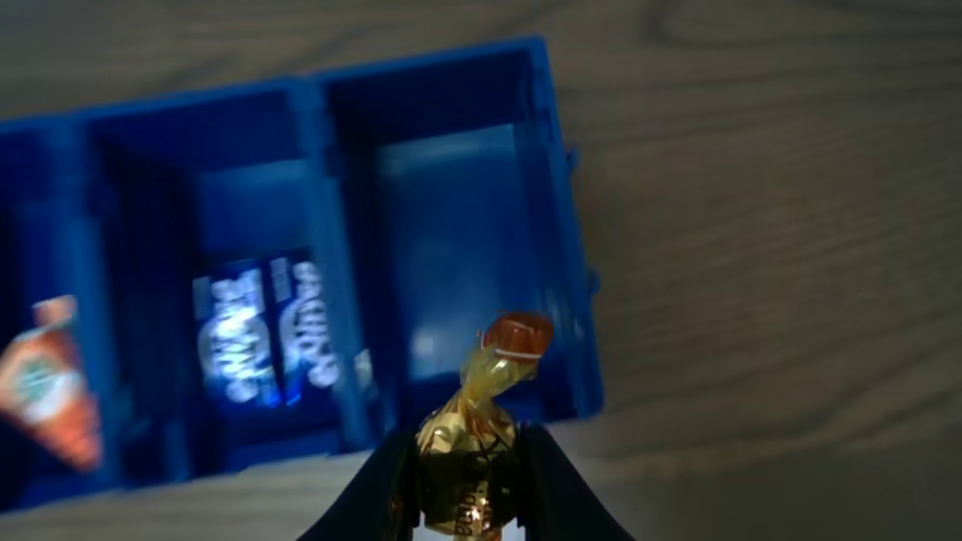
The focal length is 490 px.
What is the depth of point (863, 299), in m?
0.276
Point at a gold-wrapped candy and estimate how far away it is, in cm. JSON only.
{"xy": [466, 436], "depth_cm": 8.6}
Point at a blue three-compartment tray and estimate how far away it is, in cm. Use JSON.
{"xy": [388, 164], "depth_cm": 27.4}
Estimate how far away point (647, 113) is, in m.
0.279
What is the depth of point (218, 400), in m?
0.246
